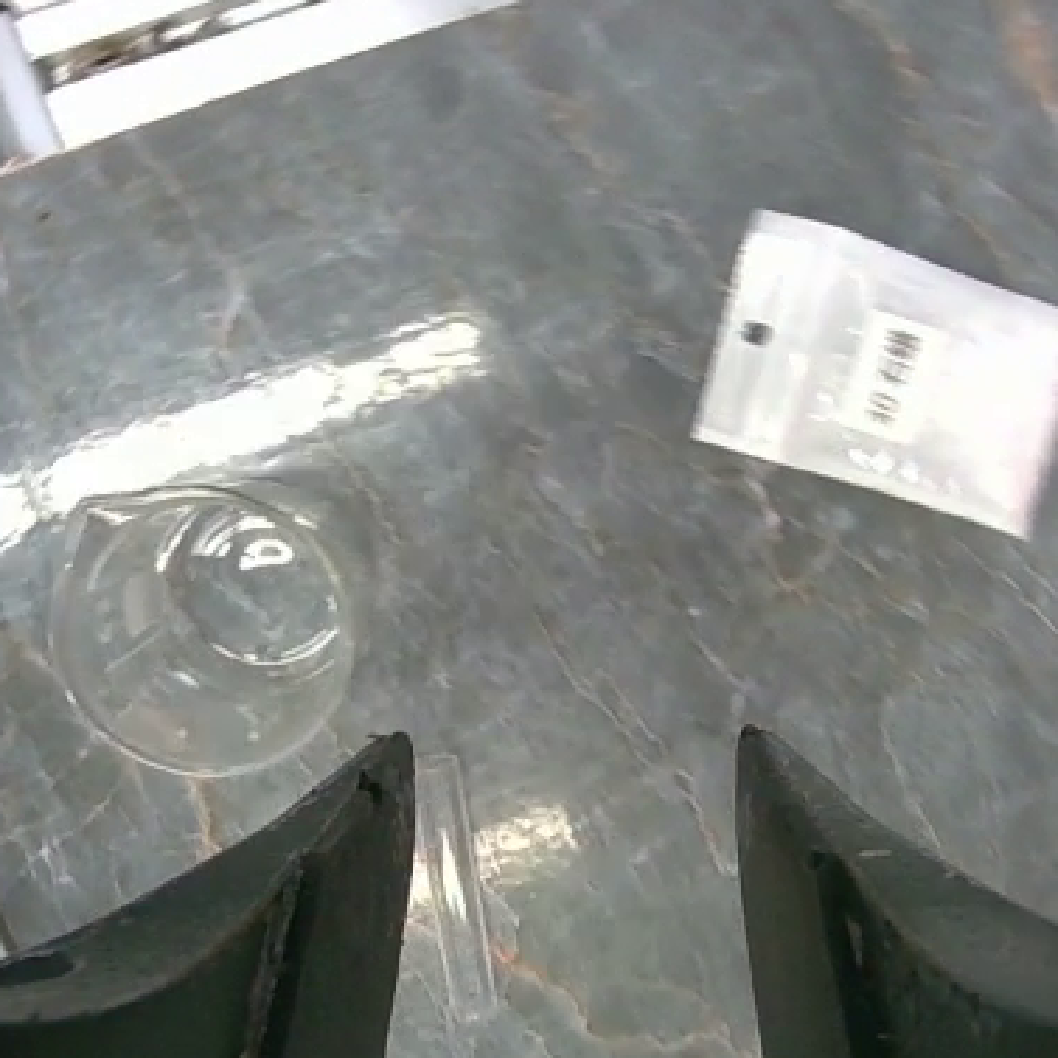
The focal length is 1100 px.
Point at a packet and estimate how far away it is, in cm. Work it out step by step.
Position in the image: (871, 369)
Endpoints: (862, 483), (928, 263)
Size in pixels = sqrt((928 - 862)^2 + (483 - 263)^2) = 230 px
Physical size ≈ 5.8 cm
Depth = focal length * physical size / size in pixels = 1100 * 5.8 / 230 = 27.7 cm
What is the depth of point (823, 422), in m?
0.28
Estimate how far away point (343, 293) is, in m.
0.27
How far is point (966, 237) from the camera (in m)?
0.28
